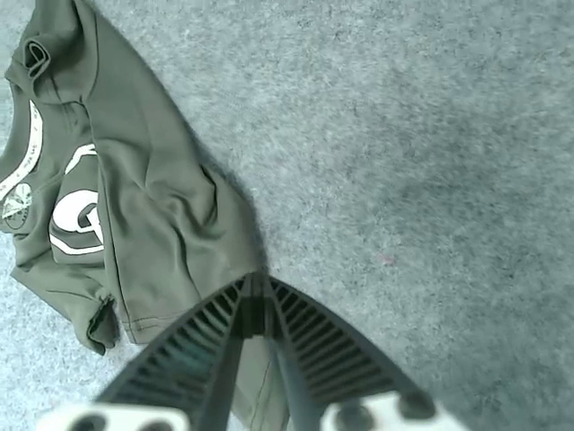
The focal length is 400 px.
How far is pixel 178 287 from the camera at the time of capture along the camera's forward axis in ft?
0.904

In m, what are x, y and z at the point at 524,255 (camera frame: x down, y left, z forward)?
(0.024, -0.145, 0.247)

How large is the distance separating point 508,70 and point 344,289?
177mm

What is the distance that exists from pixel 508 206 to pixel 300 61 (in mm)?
171

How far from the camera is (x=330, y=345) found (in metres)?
0.096

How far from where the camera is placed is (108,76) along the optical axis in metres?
0.321

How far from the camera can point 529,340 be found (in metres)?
0.240

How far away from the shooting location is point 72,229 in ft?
0.977

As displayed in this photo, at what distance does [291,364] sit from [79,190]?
270 mm

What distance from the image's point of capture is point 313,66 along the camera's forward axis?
0.291 m

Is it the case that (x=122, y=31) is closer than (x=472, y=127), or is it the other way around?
(x=472, y=127)

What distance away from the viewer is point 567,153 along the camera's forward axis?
0.815 feet

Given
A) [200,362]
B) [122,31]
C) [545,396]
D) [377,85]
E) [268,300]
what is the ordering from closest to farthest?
1. [200,362]
2. [268,300]
3. [545,396]
4. [377,85]
5. [122,31]

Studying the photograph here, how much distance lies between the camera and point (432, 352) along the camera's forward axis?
0.251m

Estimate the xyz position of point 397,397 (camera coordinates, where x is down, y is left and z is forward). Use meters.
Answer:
(0.035, -0.021, 0.078)

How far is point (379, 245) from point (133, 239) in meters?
0.172

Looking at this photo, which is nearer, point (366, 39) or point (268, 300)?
point (268, 300)
